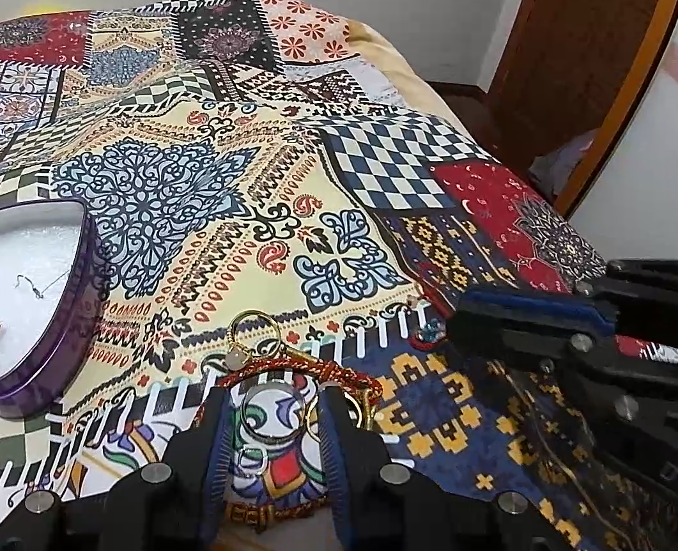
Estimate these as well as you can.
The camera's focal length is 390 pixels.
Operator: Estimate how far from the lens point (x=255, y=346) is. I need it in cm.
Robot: 13.5cm.
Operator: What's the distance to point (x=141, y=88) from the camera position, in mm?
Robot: 283mm.
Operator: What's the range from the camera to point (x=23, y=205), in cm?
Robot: 14.5cm.
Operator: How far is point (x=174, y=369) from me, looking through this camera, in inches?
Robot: 4.7in.
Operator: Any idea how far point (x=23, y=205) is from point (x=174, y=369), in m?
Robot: 0.122m.
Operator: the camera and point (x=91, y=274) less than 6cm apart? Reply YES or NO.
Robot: NO.
